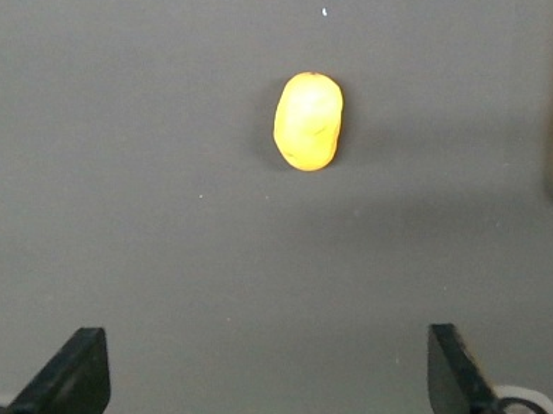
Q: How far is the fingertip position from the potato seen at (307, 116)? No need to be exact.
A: approximately 328 mm
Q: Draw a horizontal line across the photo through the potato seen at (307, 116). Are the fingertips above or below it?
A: below
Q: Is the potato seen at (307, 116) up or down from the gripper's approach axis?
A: up
